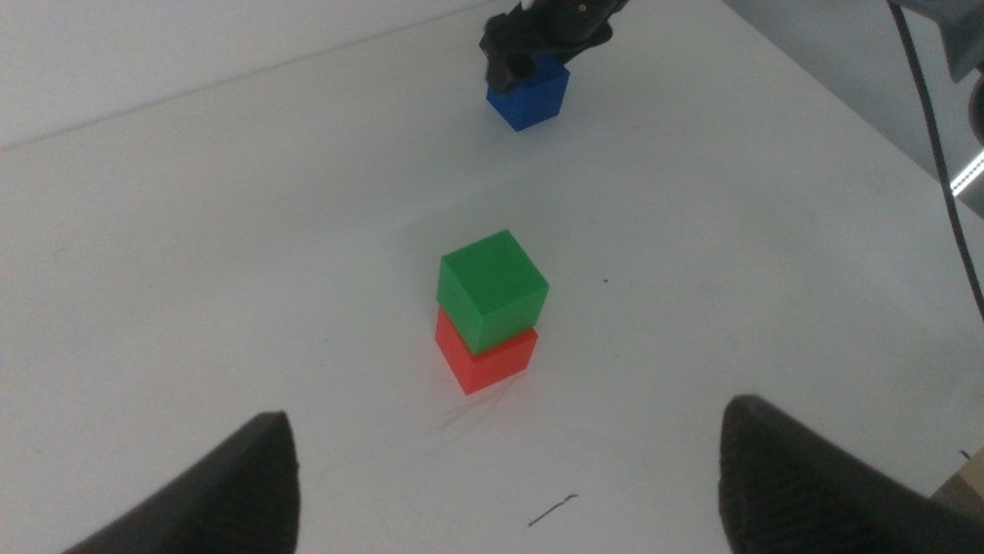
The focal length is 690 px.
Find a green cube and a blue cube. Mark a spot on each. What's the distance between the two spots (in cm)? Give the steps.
Green cube: pixel (494, 287), depth ~ 43.6 cm
Blue cube: pixel (528, 105), depth ~ 63.1 cm
Offset in the image plane ~ 16.5 cm
Depth offset = 63.1 - 43.6 = 19.5 cm
Total distance = sqrt(offset in the image plane**2 + depth offset**2) = sqrt(16.5**2 + 19.5**2) = 25.5 cm
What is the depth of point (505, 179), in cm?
62.5
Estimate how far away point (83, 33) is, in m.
0.54
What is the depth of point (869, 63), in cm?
82.3
